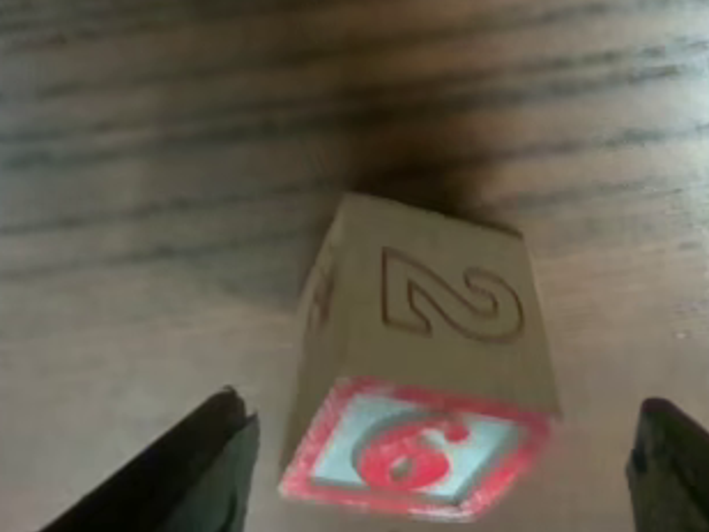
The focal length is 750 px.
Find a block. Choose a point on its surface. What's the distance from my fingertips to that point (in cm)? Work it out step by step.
Where the fingertips would meet: at (436, 436), depth ≈ 9.5 cm
Block: at (427, 408), depth ≈ 8.7 cm
Ahead = object depth − fingertip depth = 8.7 − 9.5 = -0.8 cm
Right of the fingertips ≈ -0.1 cm
Down from the fingertips ≈ -0.6 cm
Distance = √(ahead² + right² + down²) = √((-0.8)² + (-0.1)² + (-0.6)²) = 1.0 cm
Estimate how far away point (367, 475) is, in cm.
9.5
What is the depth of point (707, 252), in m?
0.118
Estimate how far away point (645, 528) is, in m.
0.088
